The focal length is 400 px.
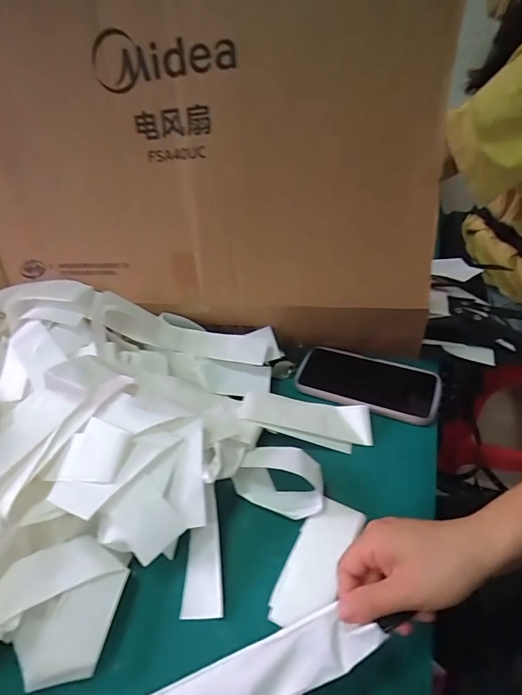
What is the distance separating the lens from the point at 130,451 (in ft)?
1.270

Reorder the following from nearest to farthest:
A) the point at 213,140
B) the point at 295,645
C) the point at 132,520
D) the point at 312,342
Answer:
1. the point at 295,645
2. the point at 132,520
3. the point at 213,140
4. the point at 312,342

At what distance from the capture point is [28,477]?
380 millimetres

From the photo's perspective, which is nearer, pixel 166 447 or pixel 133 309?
pixel 166 447

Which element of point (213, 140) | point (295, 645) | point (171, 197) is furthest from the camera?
point (171, 197)

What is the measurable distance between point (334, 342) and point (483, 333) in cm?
20.5

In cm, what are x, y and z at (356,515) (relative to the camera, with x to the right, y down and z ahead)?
(9.2, 16.2, 38.4)

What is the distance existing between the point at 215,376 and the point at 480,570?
33.1 centimetres

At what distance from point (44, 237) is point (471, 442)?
1096mm

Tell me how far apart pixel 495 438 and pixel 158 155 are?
4.470 feet

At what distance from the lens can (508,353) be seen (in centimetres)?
54.4

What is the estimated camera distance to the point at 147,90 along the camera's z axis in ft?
1.462

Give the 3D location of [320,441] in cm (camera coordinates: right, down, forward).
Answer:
(6.7, 10.6, 45.0)

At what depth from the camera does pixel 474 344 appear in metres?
0.549

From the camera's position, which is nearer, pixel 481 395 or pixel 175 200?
pixel 175 200

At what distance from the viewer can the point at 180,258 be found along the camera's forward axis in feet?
1.673

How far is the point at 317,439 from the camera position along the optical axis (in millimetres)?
450

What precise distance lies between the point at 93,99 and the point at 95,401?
0.346 metres

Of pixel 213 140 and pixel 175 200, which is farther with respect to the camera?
pixel 175 200

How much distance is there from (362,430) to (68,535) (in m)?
0.318

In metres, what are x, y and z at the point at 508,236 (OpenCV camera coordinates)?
(0.486, -0.218, 0.785)

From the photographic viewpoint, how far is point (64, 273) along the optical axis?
0.558 meters

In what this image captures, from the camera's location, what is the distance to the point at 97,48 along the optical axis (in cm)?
44.6
